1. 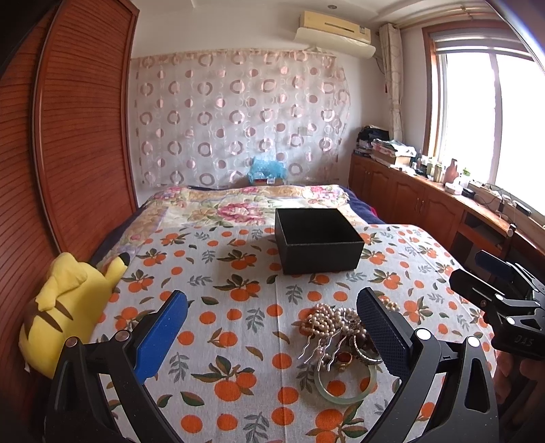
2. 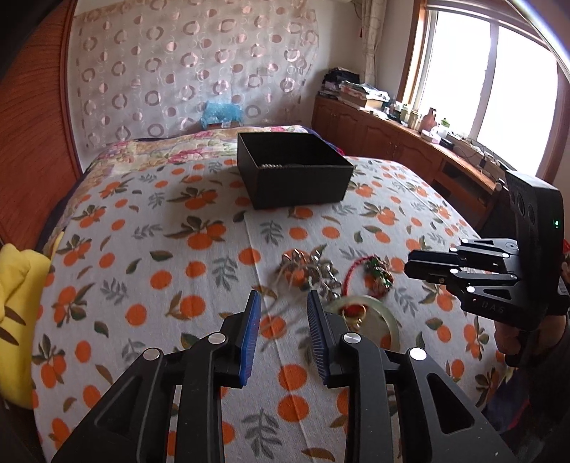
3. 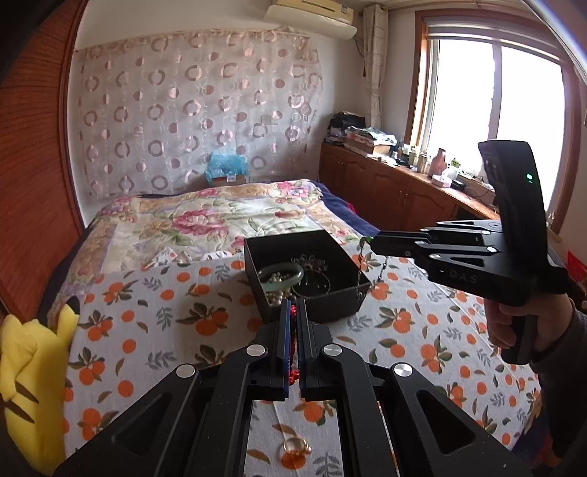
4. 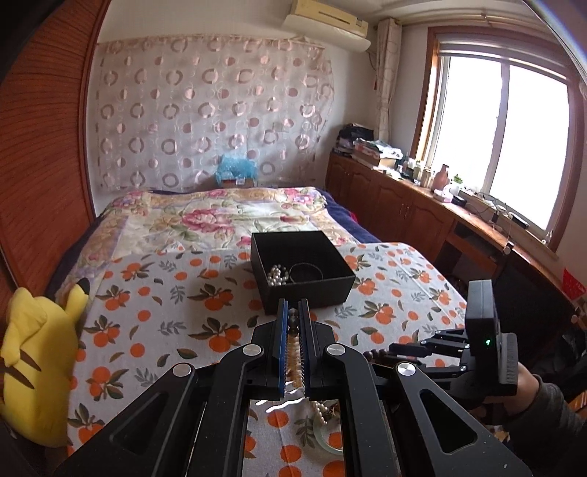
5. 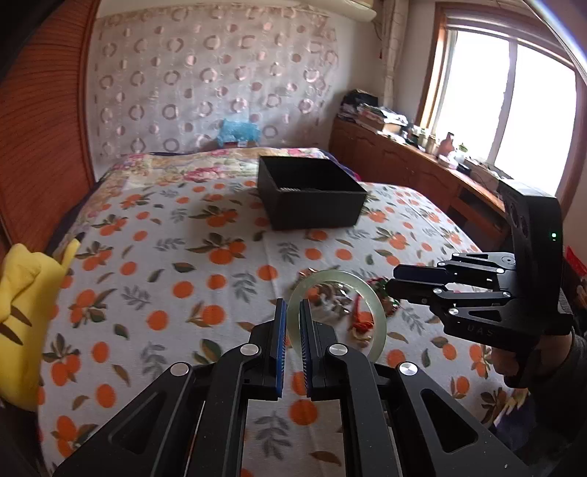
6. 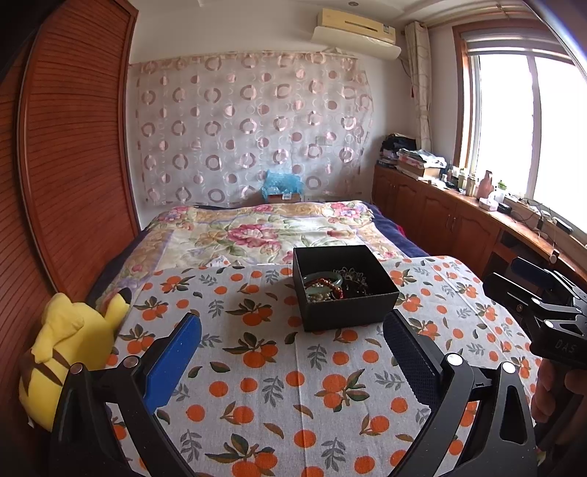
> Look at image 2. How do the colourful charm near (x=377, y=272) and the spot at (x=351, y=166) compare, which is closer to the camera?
the colourful charm near (x=377, y=272)
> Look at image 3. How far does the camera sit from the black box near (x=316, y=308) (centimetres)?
24 centimeters
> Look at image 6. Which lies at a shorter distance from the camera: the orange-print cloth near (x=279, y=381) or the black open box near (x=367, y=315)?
the orange-print cloth
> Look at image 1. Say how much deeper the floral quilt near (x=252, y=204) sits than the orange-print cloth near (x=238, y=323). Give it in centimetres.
106 centimeters
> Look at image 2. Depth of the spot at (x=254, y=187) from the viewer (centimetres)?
24 centimeters
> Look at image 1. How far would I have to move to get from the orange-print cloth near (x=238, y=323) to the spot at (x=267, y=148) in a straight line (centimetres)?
206 centimeters
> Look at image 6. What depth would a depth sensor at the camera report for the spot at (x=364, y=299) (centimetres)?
26 centimeters
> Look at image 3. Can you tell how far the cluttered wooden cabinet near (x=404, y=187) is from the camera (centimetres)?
140 centimeters
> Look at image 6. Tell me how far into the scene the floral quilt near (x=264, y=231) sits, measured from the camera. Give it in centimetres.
118 centimeters
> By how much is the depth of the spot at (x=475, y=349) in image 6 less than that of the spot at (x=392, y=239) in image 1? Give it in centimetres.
19 centimeters
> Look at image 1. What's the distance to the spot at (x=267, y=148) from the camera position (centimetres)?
205 centimeters
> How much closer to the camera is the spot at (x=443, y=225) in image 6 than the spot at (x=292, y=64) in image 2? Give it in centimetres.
22 centimeters
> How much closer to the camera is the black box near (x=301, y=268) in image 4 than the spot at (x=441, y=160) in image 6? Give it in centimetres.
111 centimeters
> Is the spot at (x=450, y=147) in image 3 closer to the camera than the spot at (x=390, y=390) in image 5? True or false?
false
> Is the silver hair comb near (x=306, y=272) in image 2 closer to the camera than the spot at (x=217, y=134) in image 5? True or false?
true
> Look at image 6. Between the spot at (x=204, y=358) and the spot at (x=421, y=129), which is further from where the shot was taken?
the spot at (x=421, y=129)
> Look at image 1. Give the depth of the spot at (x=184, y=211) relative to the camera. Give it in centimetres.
118 centimeters
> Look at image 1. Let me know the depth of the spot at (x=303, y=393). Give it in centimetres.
16 centimeters
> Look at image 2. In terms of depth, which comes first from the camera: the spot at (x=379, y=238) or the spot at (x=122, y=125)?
the spot at (x=379, y=238)
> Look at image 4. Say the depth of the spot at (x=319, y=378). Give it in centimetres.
7 centimeters
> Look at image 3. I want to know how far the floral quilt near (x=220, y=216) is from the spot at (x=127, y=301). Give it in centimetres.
86 centimeters
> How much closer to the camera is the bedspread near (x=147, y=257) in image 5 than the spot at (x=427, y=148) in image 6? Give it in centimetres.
151 centimeters
